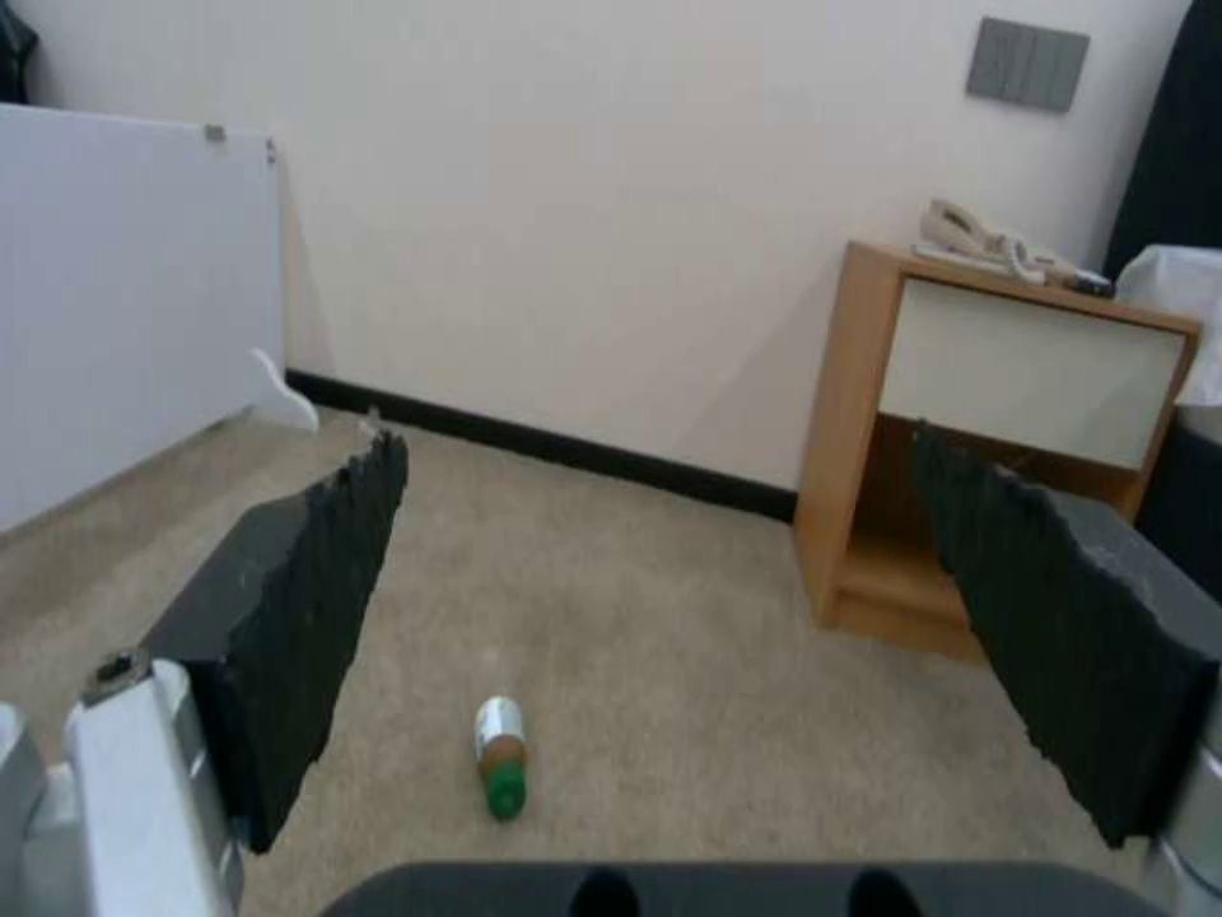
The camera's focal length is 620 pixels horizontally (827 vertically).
1. Measure the width of the bottle from the image. No need to be exact.
About 5 centimeters
